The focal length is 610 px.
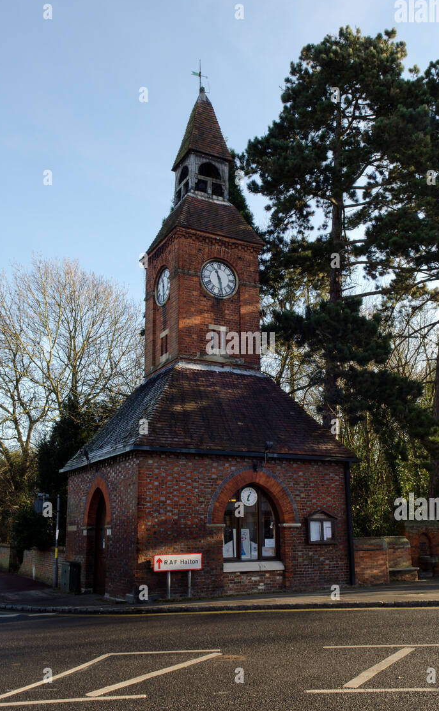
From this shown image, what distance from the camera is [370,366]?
2344 centimetres

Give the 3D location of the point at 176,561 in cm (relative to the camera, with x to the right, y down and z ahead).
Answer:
(-102, 494, 1443)

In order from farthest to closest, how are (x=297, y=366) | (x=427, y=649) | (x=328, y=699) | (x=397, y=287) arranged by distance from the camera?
1. (x=297, y=366)
2. (x=397, y=287)
3. (x=427, y=649)
4. (x=328, y=699)

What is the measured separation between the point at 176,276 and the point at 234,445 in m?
6.50

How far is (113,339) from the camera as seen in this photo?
1180 inches

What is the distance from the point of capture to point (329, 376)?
21.1 m

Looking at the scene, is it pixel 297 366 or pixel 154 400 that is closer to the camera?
pixel 154 400

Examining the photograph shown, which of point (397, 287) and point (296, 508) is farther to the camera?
point (397, 287)

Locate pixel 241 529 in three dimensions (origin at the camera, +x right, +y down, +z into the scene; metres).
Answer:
(0.61, 4.76, 16.49)

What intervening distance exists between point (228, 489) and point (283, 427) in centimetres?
307

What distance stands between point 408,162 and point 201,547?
47.0ft

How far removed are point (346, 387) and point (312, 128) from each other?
34.8 feet

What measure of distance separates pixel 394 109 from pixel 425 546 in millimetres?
15831

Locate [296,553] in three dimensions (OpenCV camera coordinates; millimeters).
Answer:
(2125, 5483, 16653)

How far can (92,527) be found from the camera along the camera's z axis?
19.0 metres

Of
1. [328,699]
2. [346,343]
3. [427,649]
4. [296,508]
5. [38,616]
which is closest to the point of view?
[328,699]

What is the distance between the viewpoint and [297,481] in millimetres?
17285

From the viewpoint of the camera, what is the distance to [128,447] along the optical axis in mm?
15209

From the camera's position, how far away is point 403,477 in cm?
2355

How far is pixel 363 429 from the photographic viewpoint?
26.4m

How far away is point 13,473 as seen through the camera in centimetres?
2902

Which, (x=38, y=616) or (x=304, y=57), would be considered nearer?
(x=38, y=616)

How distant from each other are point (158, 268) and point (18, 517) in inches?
469
